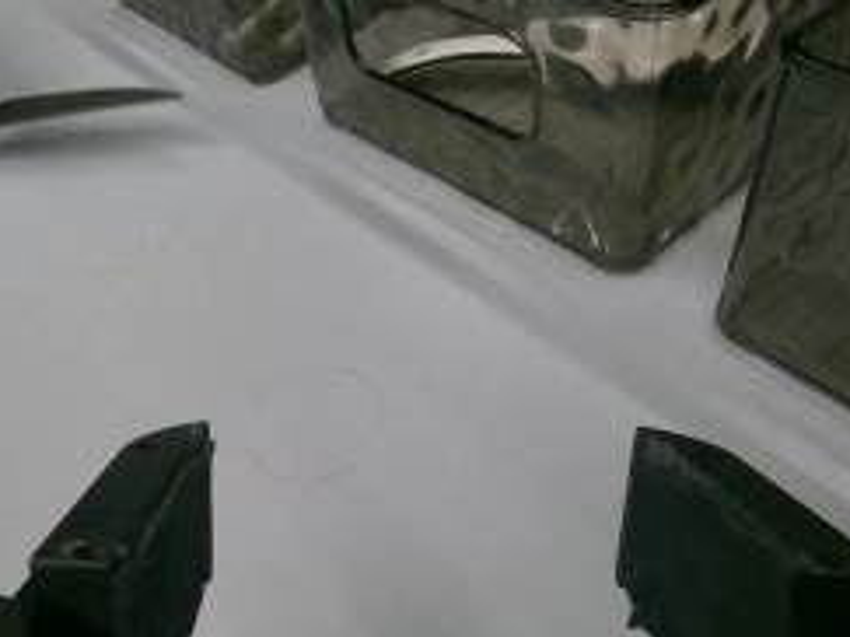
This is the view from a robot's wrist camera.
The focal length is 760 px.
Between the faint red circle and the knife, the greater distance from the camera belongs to the knife.
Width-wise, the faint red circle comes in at 38 mm.
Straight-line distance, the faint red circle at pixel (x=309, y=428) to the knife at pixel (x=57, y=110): 231 mm.
